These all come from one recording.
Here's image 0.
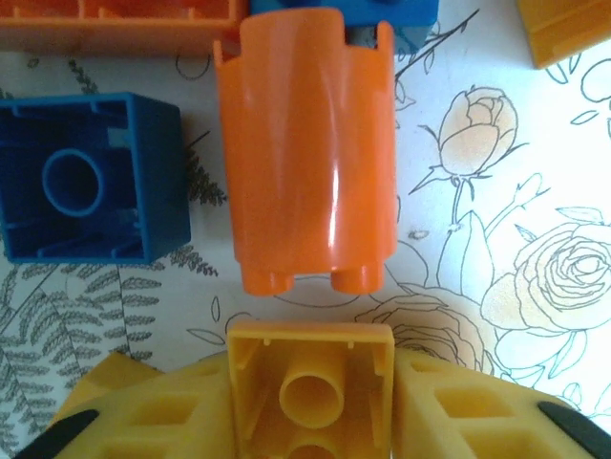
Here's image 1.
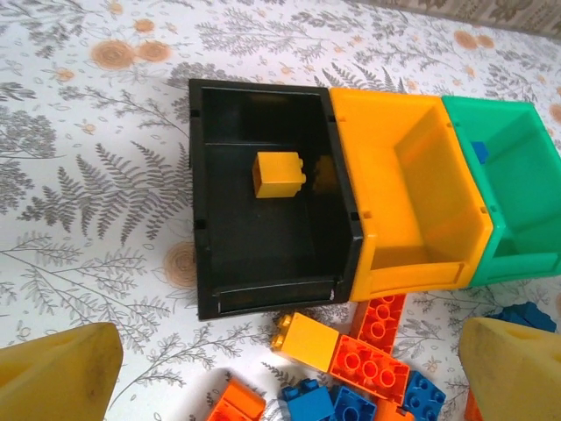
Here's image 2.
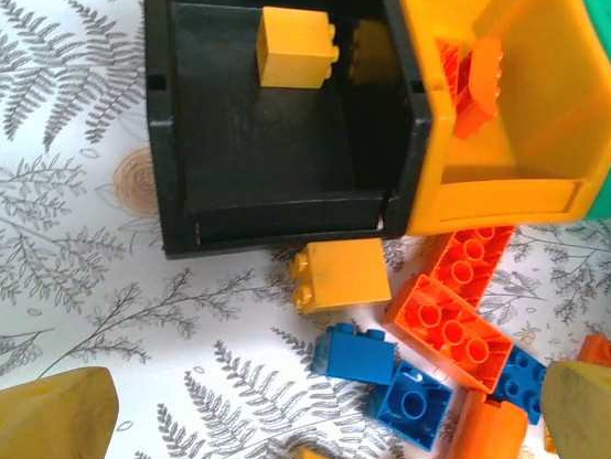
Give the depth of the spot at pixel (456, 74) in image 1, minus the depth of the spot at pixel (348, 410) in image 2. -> 266 mm
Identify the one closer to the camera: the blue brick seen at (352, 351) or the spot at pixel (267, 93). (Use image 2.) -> the blue brick seen at (352, 351)
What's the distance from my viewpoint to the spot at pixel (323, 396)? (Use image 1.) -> 244 mm
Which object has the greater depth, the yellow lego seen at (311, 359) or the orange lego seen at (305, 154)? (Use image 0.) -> the yellow lego
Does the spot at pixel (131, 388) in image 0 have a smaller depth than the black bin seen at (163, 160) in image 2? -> yes
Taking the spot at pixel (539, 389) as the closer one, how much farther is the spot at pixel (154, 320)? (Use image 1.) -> 200 mm
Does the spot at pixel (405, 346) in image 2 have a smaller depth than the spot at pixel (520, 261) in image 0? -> no
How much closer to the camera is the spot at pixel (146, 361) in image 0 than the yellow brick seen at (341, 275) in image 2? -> 105 mm
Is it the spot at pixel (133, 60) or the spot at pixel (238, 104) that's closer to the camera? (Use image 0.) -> the spot at pixel (238, 104)
